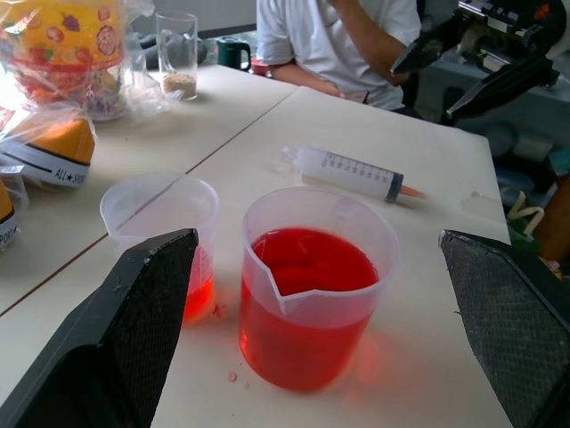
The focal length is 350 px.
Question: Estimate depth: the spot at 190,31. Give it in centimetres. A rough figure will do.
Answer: roughly 57 cm

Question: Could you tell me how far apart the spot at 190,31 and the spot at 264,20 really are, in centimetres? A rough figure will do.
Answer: roughly 48 cm

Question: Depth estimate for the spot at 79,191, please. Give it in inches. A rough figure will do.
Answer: roughly 14 in

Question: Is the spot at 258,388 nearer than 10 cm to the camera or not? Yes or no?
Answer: no

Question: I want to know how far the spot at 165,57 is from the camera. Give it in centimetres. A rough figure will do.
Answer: roughly 58 cm

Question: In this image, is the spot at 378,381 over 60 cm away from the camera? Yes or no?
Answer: no

